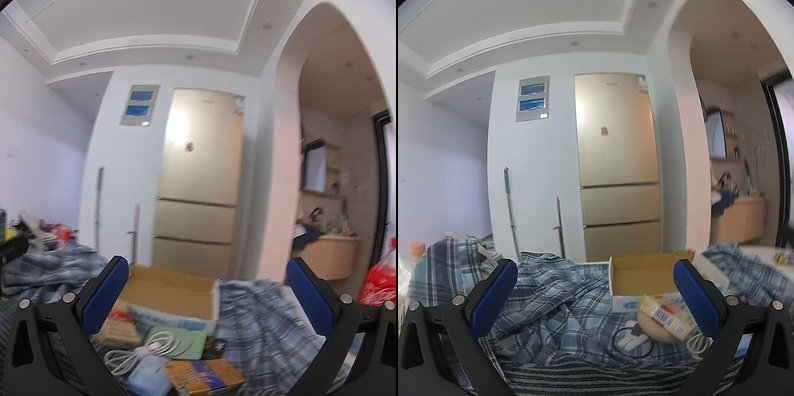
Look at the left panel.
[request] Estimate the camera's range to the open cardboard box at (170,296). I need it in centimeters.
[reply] 39.8 cm
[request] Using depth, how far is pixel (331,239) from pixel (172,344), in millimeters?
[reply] 1557 mm
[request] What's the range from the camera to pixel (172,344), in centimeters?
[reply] 20.9 cm
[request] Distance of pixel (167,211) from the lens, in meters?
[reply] 1.181 m
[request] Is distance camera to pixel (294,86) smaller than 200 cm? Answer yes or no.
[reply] yes
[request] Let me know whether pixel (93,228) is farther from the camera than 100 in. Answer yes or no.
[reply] no
